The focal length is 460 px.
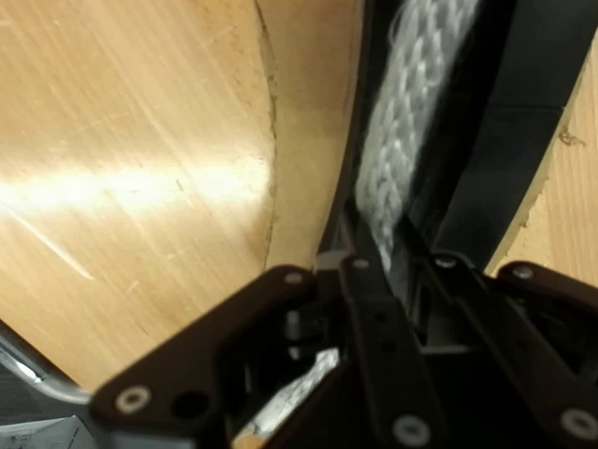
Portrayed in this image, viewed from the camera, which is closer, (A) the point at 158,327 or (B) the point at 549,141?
(B) the point at 549,141

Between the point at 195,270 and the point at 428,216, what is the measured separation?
0.154 m

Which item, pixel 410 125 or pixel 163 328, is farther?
pixel 163 328

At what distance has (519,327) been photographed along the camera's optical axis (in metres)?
0.092

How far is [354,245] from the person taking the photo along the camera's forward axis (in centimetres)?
14.3

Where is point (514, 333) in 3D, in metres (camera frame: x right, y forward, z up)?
(0.043, 0.090, -0.022)

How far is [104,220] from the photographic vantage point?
9.84 inches

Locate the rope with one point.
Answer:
(406, 112)

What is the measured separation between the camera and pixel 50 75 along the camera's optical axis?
0.204 m

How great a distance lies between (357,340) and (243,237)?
0.175 meters

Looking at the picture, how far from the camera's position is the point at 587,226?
0.257 m

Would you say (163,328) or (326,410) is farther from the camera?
(163,328)

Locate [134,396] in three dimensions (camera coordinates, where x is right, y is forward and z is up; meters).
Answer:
(-0.029, 0.081, -0.030)

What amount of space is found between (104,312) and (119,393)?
0.229 metres

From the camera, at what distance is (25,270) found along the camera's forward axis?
0.270 meters

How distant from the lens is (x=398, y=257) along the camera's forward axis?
15.9cm

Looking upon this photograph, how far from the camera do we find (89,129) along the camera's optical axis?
219 millimetres

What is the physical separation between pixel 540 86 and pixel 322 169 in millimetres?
76
